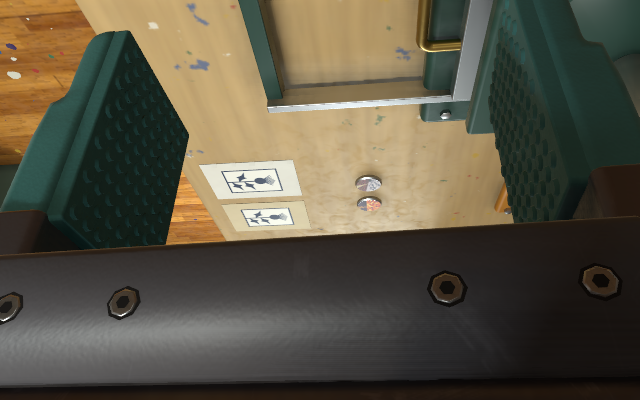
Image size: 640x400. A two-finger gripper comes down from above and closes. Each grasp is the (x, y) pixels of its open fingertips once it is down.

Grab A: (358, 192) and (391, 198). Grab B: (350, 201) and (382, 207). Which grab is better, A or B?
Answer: B

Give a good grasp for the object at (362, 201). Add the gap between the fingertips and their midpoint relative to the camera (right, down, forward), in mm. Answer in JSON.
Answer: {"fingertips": [[358, 210], [380, 193]], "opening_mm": 70, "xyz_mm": [87, 4, 898]}

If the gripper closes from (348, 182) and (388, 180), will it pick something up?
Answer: Yes

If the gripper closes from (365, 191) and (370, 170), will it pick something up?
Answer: Yes

